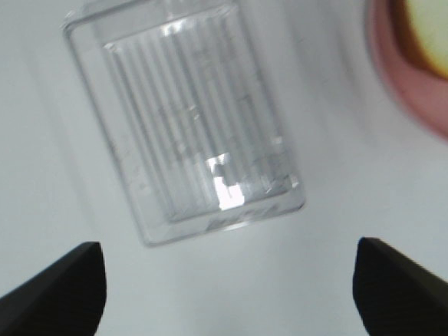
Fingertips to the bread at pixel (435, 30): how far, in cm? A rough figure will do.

Around 27 cm to the bread at pixel (435, 30).

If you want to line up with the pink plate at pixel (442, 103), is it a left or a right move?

Confirmed: right.

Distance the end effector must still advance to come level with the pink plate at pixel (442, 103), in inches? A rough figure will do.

The pink plate at pixel (442, 103): 8 in.

